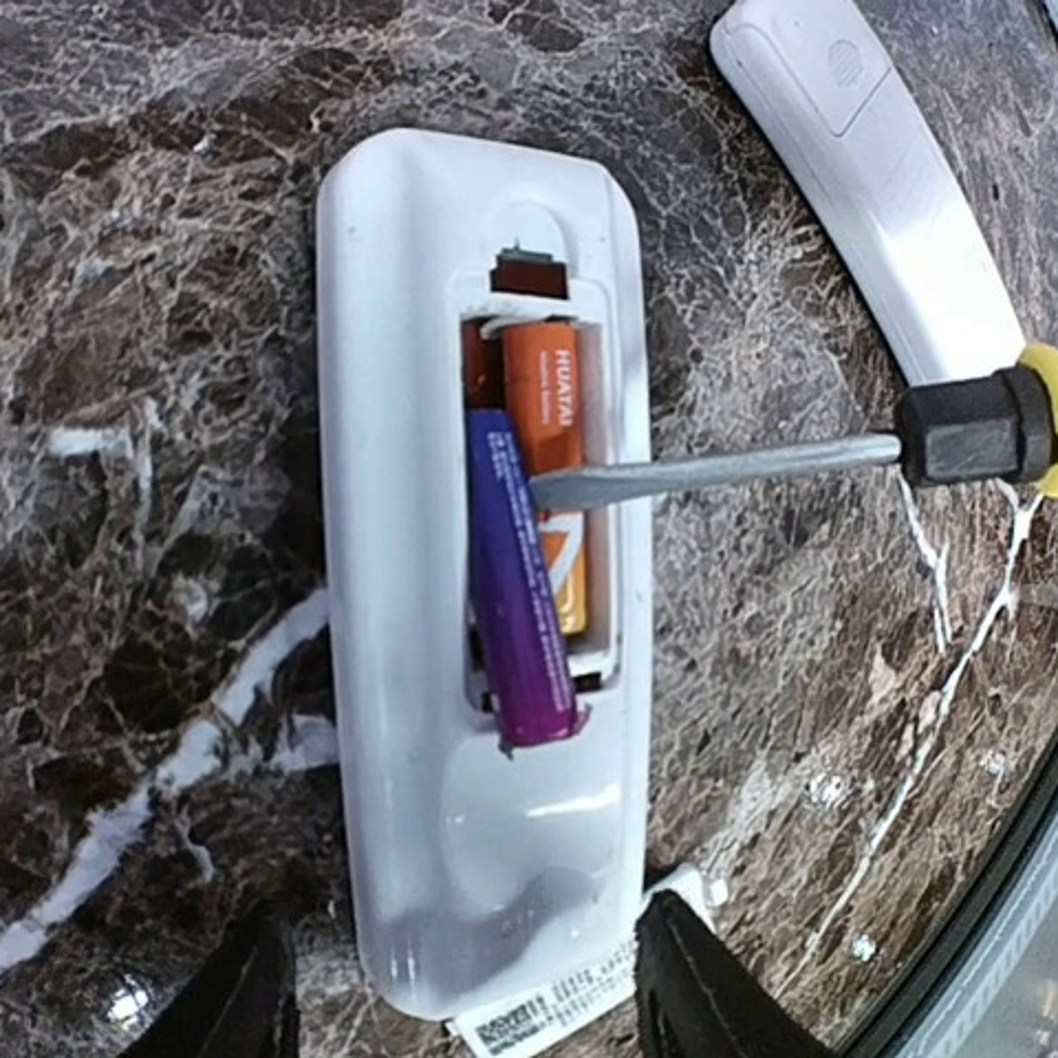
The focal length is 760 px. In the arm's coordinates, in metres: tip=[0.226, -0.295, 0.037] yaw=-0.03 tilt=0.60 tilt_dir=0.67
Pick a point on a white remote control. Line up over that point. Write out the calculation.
White remote control: pixel (406, 664)
Spot straight below the gripper: (451, 916)
Gap right in the image ≈ -0.006 m
Gap up in the image ≈ 0.038 m
Image right, in the arm's axes = (cos(yaw), sin(yaw)) = (cos(-0.03), sin(-0.03)) = (1.000, -0.030)
Image up, in the arm's axes = (-sin(yaw), cos(yaw)) = (0.030, 1.000)
Move = gap right × image right + gap up × image up = -0.006 × (1.000, -0.030) + 0.038 × (0.030, 1.000) = (-0.005, 0.038) m
New position = tip + move = (0.226, -0.295) + (-0.005, 0.038) = (0.221, -0.257) m
Length of the move = √((-0.005)² + 0.038²) = 0.038 m
Lined up already (within 0.02 m)? 0.038 ≥ 0.02, so no
